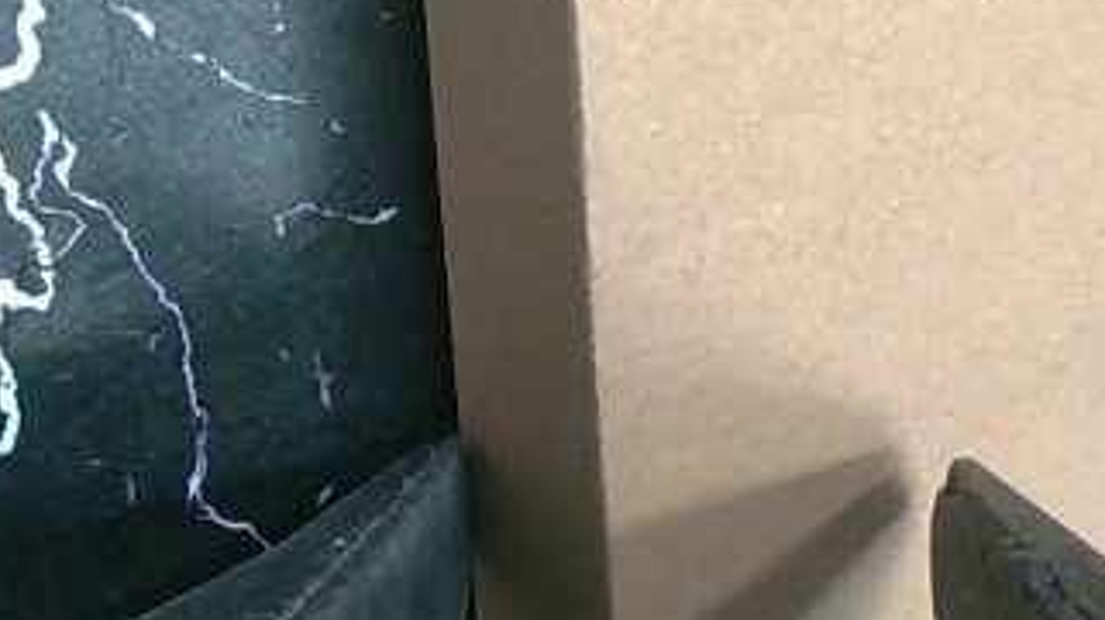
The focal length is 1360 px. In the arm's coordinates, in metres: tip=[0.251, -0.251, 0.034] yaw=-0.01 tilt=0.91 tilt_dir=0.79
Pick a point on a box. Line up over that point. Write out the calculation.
Box: pixel (907, 101)
Spot straight below the gripper: (691, 486)
Error right in the picture ≈ 0.019 m
Error up in the picture ≈ 0.041 m
Picture right, in the arm's axes = (cos(yaw), sin(yaw)) = (cos(-0.01), sin(-0.01)) = (1.000, -0.010)
Picture up, in the arm's axes = (-sin(yaw), cos(yaw)) = (0.010, 1.000)
Move = error right · picture right + error up · picture up = 0.019 · (1.000, -0.010) + 0.041 · (0.010, 1.000) = (0.019, 0.041) m
Goal = tip + move = (0.251, -0.251) + (0.019, 0.041) = (0.270, -0.210) m
Length of the move = √(0.019² + 0.041²) = 0.045 m
Lined up before the move (within 0.02 m)? 0.045 ≥ 0.02, so no
